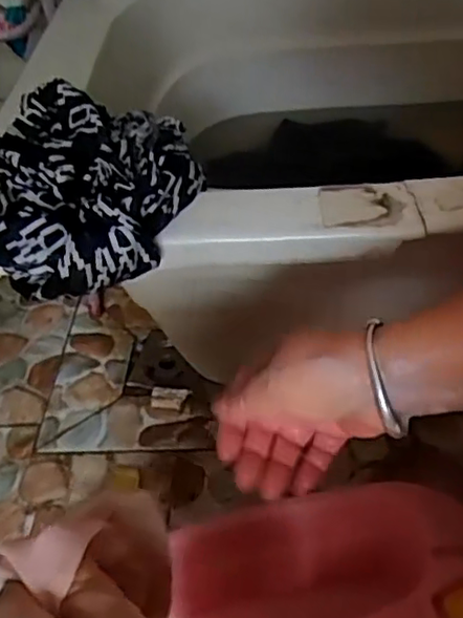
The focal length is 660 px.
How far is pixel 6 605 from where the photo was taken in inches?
10.06

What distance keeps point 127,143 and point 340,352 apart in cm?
25.5

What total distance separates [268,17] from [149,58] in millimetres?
195

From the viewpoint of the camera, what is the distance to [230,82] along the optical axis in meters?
1.05

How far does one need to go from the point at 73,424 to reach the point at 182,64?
22.28 inches

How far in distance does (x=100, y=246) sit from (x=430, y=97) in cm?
79.2

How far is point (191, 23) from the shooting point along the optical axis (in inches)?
38.99

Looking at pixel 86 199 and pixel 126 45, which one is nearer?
pixel 86 199

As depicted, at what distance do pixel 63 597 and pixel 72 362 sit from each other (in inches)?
29.45

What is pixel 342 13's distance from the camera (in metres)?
1.00

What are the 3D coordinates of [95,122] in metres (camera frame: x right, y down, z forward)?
(-0.103, -0.144, 0.507)

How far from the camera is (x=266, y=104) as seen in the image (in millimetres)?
1076

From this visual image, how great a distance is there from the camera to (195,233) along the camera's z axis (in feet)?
1.74

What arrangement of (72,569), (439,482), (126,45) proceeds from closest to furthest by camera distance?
(72,569)
(439,482)
(126,45)

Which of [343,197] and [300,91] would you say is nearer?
[343,197]

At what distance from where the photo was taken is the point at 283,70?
104.1 centimetres

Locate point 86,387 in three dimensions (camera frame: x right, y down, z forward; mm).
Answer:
(-203, 109, 960)

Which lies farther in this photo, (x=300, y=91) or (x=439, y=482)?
(x=300, y=91)

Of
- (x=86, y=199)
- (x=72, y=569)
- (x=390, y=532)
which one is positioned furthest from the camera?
(x=390, y=532)

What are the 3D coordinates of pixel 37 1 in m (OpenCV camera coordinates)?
(-0.266, -0.423, 0.904)

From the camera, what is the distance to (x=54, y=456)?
34.56 inches

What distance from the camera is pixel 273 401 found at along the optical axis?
0.37 metres

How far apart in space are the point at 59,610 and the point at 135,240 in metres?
0.30
